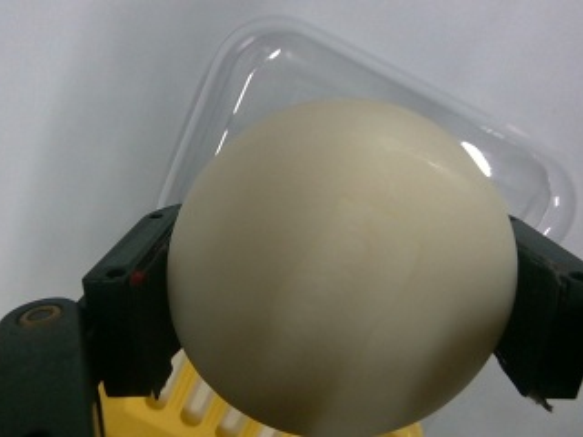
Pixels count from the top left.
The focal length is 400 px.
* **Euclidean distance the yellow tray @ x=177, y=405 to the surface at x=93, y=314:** 12 cm
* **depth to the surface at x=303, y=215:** 7 cm
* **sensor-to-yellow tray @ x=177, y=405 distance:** 17 cm
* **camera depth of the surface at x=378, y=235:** 7 cm
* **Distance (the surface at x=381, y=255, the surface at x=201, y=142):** 11 cm
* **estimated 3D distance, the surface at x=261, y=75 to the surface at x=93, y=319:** 11 cm
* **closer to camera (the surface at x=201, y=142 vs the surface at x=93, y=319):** the surface at x=93, y=319
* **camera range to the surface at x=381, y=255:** 7 cm
